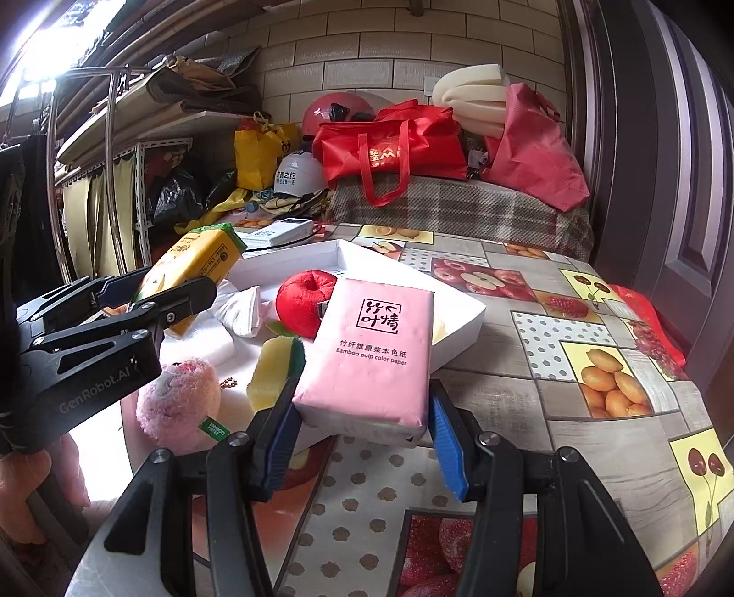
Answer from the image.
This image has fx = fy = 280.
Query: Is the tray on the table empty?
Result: No, there are several items in it.
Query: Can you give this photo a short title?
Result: Gripper holding a pink paper pack
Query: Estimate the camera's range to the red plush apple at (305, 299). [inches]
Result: 9.3
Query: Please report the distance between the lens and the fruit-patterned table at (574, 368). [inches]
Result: 9.2
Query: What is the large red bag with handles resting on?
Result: A plaid-covered surface
